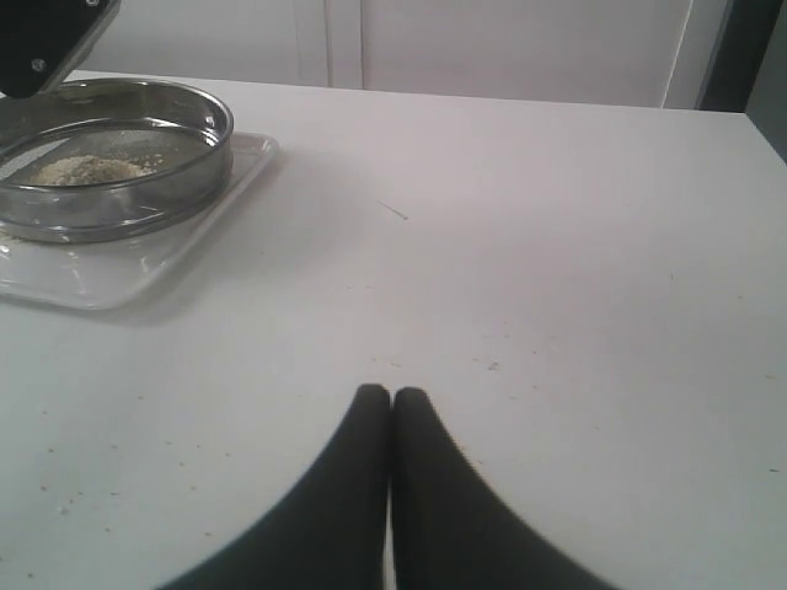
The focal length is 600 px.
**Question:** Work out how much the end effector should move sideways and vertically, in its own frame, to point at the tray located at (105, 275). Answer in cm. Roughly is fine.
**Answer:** To line the gripper up with the tray located at (105, 275) in its own frame, it should move 19 centimetres left and 8 centimetres down.

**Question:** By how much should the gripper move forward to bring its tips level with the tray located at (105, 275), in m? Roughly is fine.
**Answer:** Projected onto the approach axis, the distance from the fingertips to the tray located at (105, 275) comes to 0.29 metres.

